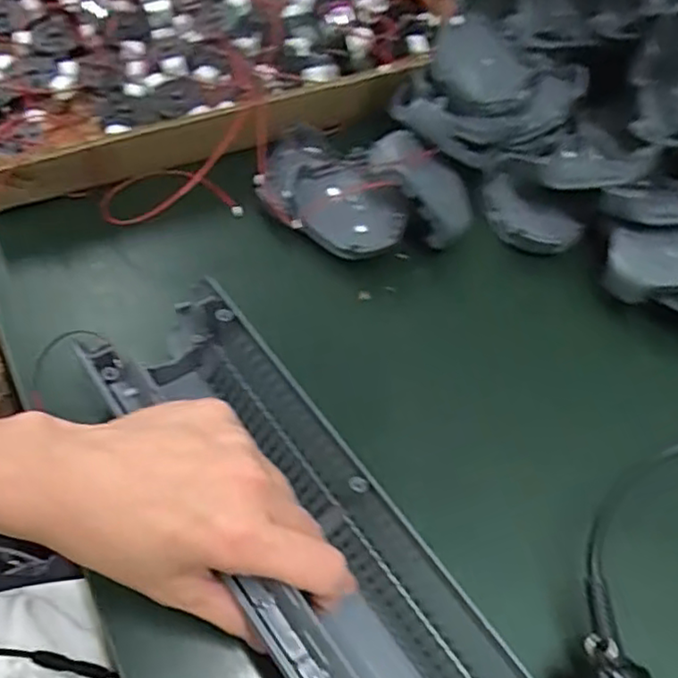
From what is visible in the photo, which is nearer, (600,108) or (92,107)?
(92,107)

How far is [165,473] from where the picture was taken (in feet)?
0.863

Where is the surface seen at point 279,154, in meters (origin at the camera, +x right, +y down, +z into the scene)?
(-0.045, -0.129, 0.502)

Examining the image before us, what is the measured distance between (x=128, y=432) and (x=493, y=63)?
39.5 centimetres

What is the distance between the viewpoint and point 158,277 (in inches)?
17.97

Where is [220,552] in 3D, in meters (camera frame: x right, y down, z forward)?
(-0.047, 0.085, 0.255)

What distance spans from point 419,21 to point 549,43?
0.098m

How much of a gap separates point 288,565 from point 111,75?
40.3 centimetres

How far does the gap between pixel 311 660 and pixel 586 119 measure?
0.437 m

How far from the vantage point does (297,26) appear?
53.6 cm

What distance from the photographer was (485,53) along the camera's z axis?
1.719ft

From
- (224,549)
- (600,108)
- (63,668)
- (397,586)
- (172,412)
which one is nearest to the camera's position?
(224,549)

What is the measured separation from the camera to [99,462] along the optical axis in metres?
0.266

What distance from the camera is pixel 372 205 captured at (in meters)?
0.462

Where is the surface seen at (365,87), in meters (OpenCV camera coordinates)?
(0.016, -0.170, 0.497)

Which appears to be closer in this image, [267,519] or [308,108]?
[267,519]

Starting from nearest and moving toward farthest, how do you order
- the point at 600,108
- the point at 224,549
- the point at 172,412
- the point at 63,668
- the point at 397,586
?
the point at 224,549, the point at 172,412, the point at 397,586, the point at 63,668, the point at 600,108

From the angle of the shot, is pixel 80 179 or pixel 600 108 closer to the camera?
pixel 80 179

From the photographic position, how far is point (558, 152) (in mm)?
534

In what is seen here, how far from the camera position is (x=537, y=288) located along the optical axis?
48.5 cm

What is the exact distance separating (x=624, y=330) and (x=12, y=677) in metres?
0.488

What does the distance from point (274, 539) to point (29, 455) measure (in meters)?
0.108

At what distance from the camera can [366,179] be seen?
0.477m
